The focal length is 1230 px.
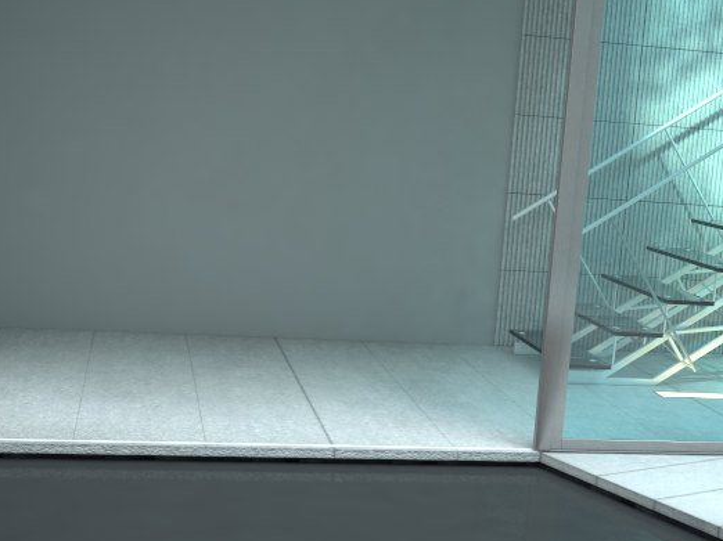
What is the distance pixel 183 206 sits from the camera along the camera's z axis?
6.07 metres

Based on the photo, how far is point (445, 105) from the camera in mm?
6227

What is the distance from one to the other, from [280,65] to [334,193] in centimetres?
69

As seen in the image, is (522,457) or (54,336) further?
(54,336)

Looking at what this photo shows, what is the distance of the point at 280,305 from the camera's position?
6.23 m

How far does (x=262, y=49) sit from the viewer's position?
19.8 ft

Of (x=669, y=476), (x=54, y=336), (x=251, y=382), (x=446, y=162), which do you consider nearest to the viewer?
(x=669, y=476)

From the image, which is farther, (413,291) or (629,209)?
(413,291)

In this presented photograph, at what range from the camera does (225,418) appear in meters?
4.59

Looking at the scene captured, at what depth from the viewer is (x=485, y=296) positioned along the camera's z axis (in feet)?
21.0

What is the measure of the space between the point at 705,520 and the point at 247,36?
10.9ft

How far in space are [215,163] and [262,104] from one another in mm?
374

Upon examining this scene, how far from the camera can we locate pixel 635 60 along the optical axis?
4304 millimetres

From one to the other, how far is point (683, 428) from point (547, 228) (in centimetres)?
204

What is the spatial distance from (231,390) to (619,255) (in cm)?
168

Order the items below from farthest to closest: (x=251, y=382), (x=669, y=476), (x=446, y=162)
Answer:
(x=446, y=162), (x=251, y=382), (x=669, y=476)

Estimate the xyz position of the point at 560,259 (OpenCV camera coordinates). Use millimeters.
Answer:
(708, -39, 4353)

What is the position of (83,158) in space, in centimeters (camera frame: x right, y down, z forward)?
(-134, -54, 596)

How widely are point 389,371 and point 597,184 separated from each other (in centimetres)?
165

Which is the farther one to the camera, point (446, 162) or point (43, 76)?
point (446, 162)

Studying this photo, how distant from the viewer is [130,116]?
5.97 m

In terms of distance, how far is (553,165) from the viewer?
6364 mm

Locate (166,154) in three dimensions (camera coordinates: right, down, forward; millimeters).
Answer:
(-949, -568, 6020)
